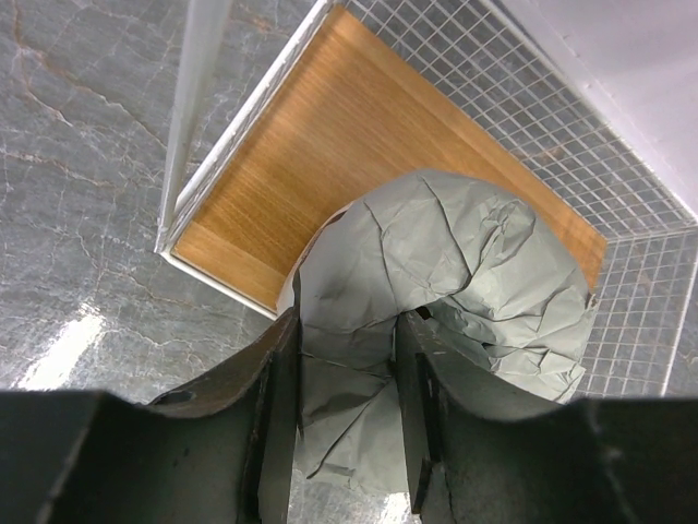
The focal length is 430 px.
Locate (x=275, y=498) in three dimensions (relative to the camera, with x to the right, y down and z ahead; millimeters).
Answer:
(-17, 51, 92)

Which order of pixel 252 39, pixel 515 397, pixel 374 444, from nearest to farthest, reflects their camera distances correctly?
1. pixel 515 397
2. pixel 374 444
3. pixel 252 39

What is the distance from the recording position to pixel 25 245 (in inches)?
7.93

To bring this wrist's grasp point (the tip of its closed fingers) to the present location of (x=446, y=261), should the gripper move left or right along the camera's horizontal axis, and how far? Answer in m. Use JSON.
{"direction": "right", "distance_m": 0.030}

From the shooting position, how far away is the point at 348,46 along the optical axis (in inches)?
10.75

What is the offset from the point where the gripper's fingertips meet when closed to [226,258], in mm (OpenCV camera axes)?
(-67, -22, 79)

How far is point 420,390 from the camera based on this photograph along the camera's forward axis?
3.58 inches

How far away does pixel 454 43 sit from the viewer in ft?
0.904

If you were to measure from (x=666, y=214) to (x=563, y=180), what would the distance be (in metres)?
0.077

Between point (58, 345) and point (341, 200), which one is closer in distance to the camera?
point (58, 345)

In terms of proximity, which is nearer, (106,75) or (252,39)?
(106,75)

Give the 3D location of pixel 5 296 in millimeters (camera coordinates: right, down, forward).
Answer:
(-163, 15, 196)

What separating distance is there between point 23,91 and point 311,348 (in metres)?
0.200

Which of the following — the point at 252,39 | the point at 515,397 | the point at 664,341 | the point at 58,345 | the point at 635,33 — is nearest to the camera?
the point at 515,397

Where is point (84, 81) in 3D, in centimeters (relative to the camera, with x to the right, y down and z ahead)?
(-14.0, -9.4, 21.8)

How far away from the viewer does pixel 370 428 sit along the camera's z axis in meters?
0.133

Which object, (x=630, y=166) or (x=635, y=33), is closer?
(x=630, y=166)

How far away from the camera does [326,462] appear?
0.431ft

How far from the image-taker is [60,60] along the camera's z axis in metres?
0.214

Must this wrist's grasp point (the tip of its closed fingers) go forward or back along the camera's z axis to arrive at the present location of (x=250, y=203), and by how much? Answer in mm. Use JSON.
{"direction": "forward", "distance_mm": 87}

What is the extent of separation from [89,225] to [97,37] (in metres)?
0.101

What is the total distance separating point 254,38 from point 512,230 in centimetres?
20.9

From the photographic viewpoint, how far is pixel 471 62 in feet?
0.925

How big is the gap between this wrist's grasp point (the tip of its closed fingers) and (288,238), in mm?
107

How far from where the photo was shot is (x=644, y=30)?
34.5cm

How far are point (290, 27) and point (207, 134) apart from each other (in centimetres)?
9.3

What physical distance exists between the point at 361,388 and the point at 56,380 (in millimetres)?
161
